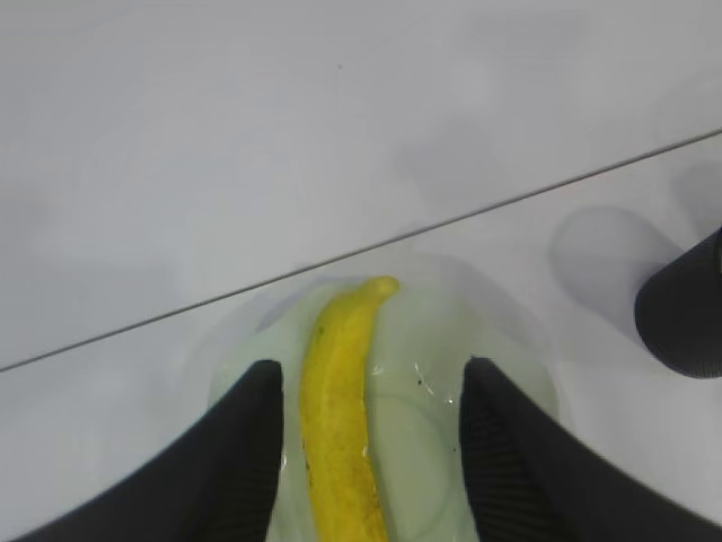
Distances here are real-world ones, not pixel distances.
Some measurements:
Point 615,253 and point 403,331 sit about 0.169 m from each other.
Point 58,117 and point 144,200 sit about 0.108 m from each other.
Point 164,396 and point 16,156 sit about 0.230 m from each other.
Point 16,156 lies at roughly 0.438 m from the camera.
